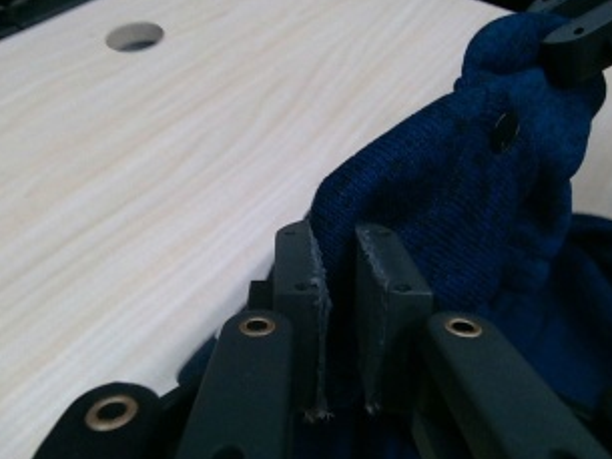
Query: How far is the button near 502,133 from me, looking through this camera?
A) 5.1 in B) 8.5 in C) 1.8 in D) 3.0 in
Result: A
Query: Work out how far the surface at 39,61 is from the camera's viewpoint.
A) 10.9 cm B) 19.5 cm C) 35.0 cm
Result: C
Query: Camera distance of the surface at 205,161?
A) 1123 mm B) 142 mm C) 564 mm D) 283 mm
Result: D
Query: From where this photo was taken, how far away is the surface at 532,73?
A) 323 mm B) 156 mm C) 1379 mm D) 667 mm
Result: B
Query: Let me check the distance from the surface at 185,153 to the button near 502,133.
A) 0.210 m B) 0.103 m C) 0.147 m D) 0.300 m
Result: A
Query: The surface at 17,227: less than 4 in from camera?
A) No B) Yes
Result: A
